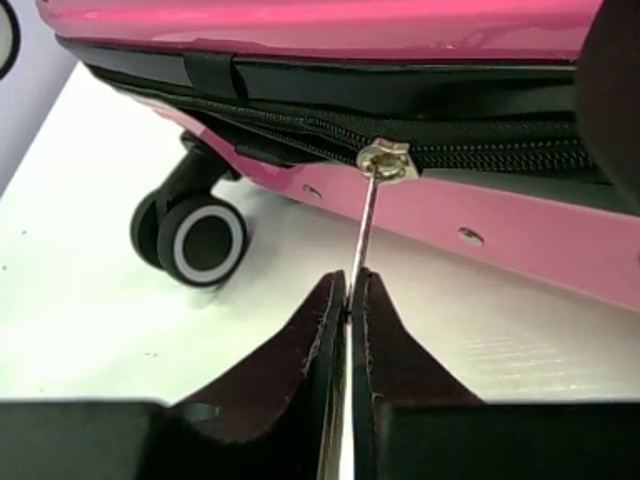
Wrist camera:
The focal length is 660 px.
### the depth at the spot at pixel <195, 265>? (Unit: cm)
Its depth is about 37.3 centimeters.

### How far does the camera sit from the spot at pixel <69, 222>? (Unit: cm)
Roughly 57.4 centimeters from the viewpoint.

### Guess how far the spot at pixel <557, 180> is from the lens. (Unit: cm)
Somewhere near 14.8 centimeters.

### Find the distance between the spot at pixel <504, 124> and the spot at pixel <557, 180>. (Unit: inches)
It's about 0.7 inches.

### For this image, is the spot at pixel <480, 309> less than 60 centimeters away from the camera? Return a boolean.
True

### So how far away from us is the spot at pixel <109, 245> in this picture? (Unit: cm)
50.8 centimeters, roughly.

